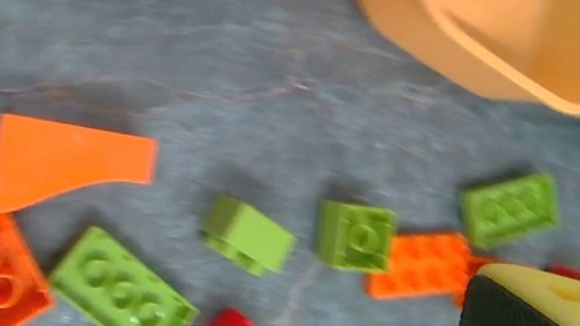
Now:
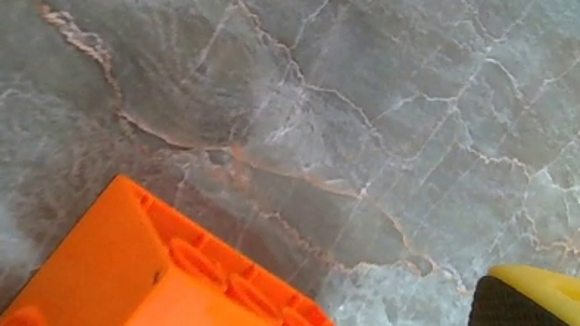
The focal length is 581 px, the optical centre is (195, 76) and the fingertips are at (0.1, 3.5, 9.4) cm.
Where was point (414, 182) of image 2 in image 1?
[151, 60]
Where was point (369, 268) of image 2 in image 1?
[155, 109]
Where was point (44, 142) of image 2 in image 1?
out of view
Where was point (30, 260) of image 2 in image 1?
out of view
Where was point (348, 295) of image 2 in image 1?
[152, 127]
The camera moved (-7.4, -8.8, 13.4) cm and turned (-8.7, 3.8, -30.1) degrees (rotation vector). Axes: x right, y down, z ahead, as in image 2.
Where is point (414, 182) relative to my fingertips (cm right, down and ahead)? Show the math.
Match in image 1: (151, 60)
Lens distortion: small
Without the rotation = (151, 60) rotated by (8.7, -3.8, 30.1) degrees = (150, -56)
Disparity in x = 150 − 414 = -264 px
Pixels from centre = 150 − 195 = -45 px
Depth = (focal length × move right − pixels from centre × move ahead) / disparity = (581 × (-7.4) − (-45) × 13.4) / (-264) = (-4299.4 − (-603)) / (-264) = -3696.4 / (-264) = 14.0 cm
Right of the camera = (x − centre x) × depth / focal length = (414 − 195) × 14.0 / 581 = 5.3 cm
Down from the camera = (y − centre y) × depth / focal length = (182 − 76) × 14.0 / 581 = 2.6 cm
From the fingertips = (right, down, depth) − fingertips = (5.3, 2.6, 14.0) − (0.1, 3.5, 9.4) = (5.2, -0.9, 4.6) cm
Between the fingers? no
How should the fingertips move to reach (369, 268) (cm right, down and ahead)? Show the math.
Match in image 1: (155, 109)
Lens distortion: small
Without the rotation = (155, 109) rotated by (8.7, -3.8, 30.1) degrees = (129, -10)
Disparity in y = -10 − 268 = -278 px
Pixels from centre = -10 − 76 = -86 px
Depth = (focal length × move down − pixels from centre × move ahead) / disparity = (581 × (-8.8) − (-86) × 13.4) / (-278) = (-5112.8 − (-1152.4)) / (-278) = -3960.4 / (-278) = 14.2 cm
Right of the camera = (x − centre x) × depth / focal length = (369 − 195) × 14.2 / 581 = 4.3 cm
Down from the camera = (y − centre y) × depth / focal length = (268 − 76) × 14.2 / 581 = 4.7 cm
From the fingertips = (right, down, depth) − fingertips = (4.3, 4.7, 14.2) − (0.1, 3.5, 9.4) = (4.2, 1.2, 4.8) cm
Between the fingers? no
